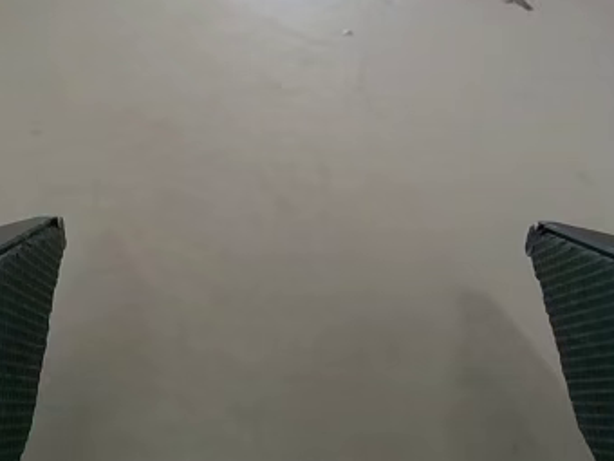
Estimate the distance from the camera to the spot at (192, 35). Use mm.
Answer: 171
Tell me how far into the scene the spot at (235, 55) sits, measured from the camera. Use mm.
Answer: 167
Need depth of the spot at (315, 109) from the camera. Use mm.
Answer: 156
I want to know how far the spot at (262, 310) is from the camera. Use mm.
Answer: 119
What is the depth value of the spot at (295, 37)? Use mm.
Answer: 174
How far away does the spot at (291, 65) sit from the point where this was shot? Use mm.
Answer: 166
